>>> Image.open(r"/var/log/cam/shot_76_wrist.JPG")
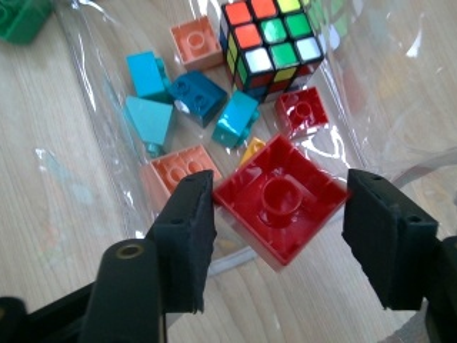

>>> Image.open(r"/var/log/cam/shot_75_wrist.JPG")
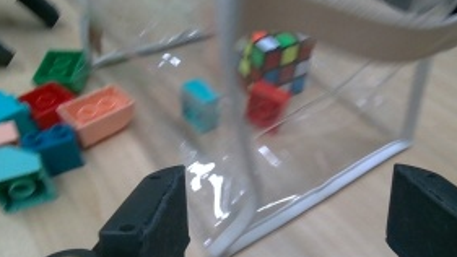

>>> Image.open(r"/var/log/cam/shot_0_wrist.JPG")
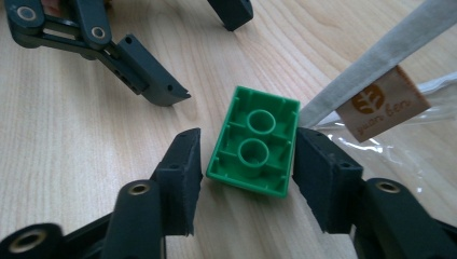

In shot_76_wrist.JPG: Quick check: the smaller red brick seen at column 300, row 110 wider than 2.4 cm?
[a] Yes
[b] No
[a] Yes
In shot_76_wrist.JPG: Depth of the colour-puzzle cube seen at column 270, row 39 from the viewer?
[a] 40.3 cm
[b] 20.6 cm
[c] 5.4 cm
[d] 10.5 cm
[b] 20.6 cm
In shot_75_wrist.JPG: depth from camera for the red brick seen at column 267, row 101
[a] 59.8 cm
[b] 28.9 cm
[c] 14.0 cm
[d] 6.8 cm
[b] 28.9 cm
